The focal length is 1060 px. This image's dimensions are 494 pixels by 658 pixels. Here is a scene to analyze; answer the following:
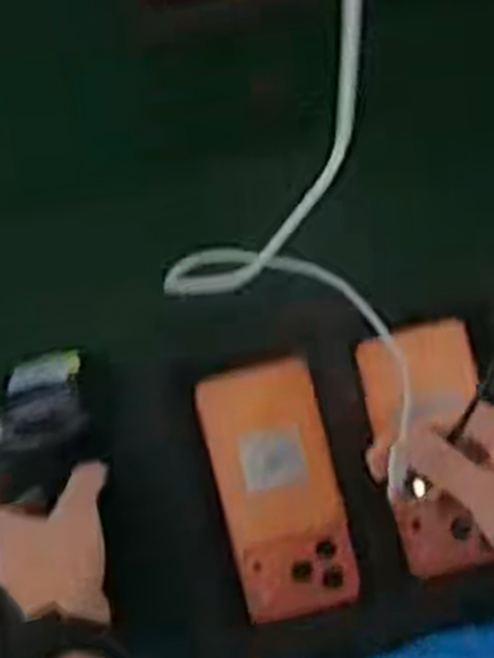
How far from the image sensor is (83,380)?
741 mm

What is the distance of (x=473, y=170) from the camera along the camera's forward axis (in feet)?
2.370

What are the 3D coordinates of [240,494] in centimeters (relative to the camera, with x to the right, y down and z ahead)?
(-0.3, 10.9, 70.3)

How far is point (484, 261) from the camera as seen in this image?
28.17 inches

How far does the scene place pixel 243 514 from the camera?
702 millimetres

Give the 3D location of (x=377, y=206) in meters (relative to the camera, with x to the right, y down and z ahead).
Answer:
(0.090, -0.084, 0.721)

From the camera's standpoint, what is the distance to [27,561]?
25.75 inches

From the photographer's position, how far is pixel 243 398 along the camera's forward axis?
705 mm

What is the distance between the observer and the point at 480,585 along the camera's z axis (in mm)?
745

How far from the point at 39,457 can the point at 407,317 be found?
259 millimetres

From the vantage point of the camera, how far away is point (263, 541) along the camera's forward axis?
2.296 ft

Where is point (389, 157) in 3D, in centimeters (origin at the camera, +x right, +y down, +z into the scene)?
(9.8, -11.8, 72.5)

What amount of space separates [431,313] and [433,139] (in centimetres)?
12.2

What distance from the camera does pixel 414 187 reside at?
72.2cm

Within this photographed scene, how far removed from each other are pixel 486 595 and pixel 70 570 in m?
0.295

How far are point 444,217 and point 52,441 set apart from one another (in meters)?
0.302
